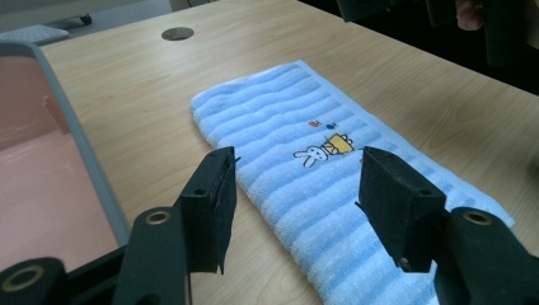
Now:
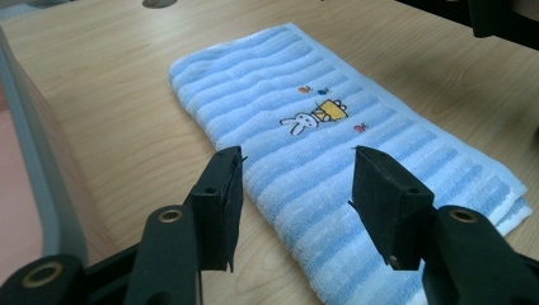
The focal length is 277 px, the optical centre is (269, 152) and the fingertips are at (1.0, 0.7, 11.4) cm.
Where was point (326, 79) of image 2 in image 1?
[333, 114]
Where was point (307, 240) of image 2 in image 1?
[321, 265]
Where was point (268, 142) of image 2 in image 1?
[284, 174]
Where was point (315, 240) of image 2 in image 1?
[329, 265]
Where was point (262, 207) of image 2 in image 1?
[280, 234]
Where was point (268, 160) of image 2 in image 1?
[285, 191]
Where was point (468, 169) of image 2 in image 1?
[462, 202]
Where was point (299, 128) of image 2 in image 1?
[311, 161]
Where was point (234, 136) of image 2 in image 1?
[253, 167]
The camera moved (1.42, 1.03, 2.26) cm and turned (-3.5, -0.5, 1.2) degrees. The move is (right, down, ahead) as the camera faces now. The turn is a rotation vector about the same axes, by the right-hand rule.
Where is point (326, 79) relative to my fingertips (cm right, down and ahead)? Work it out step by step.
Match in image 1: (333, 114)
Lens distortion: small
Without the rotation = (333, 114) rotated by (3.5, 0.5, -1.2) degrees = (335, 95)
Shift in y = 95 - 79 = 16 px
Pixels from centre = 95 - 152 = -57 px
Depth = (focal length × move down - pixels from centre × move ahead) / shift = (277 × 1.03 - (-57) × 2.26) / 16 = (285.31 - (-128.82)) / 16 = 414.13 / 16 = 25.9 cm
Right of the camera = (x - centre x) × depth / focal length = (326 - 269) × 25.9 / 277 = 5.3 cm
Down from the camera = (y - centre y) × depth / focal length = (79 - 152) × 25.9 / 277 = -6.8 cm
Offset = (right, down, depth) - fingertips = (5.3, -6.8, 25.9) - (1.0, 0.7, 11.4) = (4.3, -7.5, 14.5) cm
Is that point where the fingertips would close? no
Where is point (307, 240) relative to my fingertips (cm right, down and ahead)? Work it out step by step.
Match in image 1: (321, 265)
Lens distortion: small
Without the rotation = (321, 265) rotated by (3.5, 0.5, -1.2) degrees = (324, 245)
Shift in x = 324 - 307 = 17 px
Pixels from centre = 324 - 269 = 55 px
Depth = (focal length × move right - pixels from centre × move ahead) / shift = (277 × 1.42 - 55 × 2.26) / 17 = (393.34 - 124.3) / 17 = 269.04 / 17 = 15.8 cm
Right of the camera = (x - centre x) × depth / focal length = (307 - 269) × 15.8 / 277 = 2.2 cm
Down from the camera = (y - centre y) × depth / focal length = (240 - 152) × 15.8 / 277 = 5.0 cm
Offset = (right, down, depth) - fingertips = (2.2, 5.0, 15.8) - (1.0, 0.7, 11.4) = (1.2, 4.3, 4.4) cm
Is that point where the fingertips would close? no
